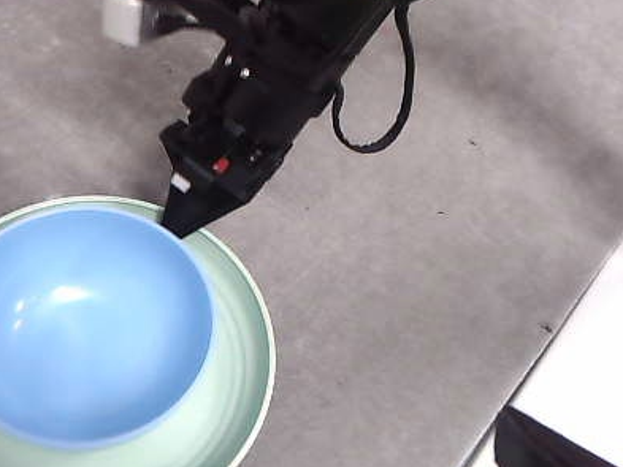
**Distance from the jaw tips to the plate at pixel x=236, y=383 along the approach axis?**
About 24.7 cm, forward only.

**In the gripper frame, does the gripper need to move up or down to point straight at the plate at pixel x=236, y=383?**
It's down.

